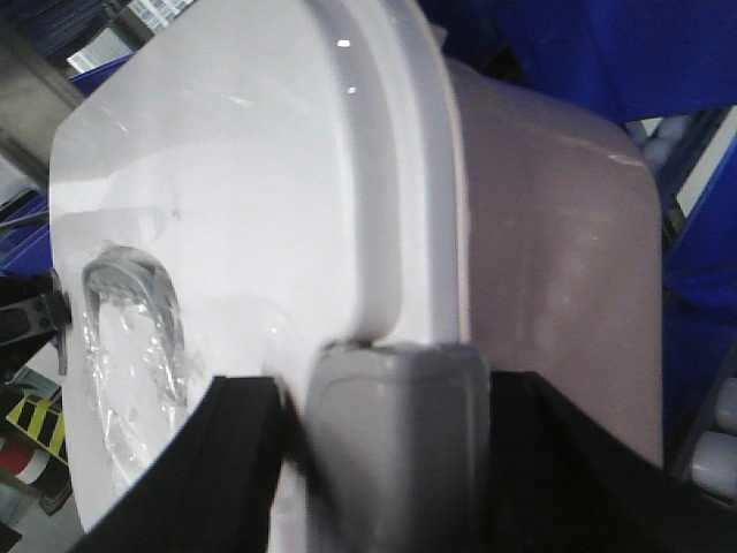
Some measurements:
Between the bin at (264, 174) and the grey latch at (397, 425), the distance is 6 cm.
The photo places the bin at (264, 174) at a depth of 12 cm.
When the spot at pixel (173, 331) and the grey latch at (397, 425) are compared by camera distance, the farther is the spot at pixel (173, 331).
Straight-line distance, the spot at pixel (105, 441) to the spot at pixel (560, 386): 19 cm.
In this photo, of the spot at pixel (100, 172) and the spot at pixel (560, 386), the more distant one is the spot at pixel (100, 172).
